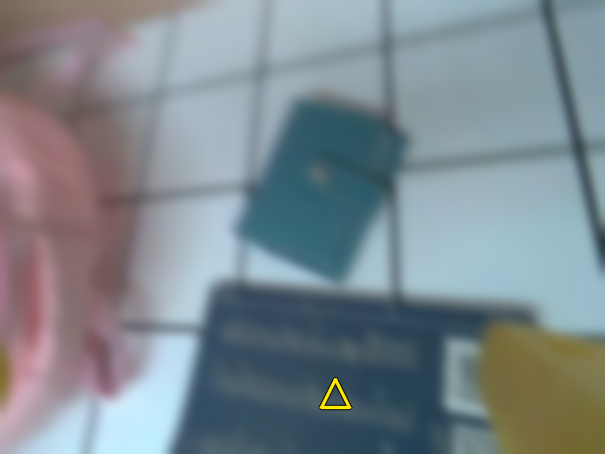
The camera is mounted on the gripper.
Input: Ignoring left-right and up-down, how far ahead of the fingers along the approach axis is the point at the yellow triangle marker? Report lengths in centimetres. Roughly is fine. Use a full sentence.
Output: The axial distance from the jaws to the point at the yellow triangle marker is 12 centimeters.
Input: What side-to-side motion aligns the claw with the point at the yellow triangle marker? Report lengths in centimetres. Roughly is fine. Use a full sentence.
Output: The left-right offset of the point at the yellow triangle marker with respect to the end effector is 5 centimeters right.
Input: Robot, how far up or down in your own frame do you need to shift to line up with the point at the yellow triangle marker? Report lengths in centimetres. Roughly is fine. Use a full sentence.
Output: The up/down offset of the point at the yellow triangle marker from the tool axis, in the gripper's own frame, is 16 centimeters down.
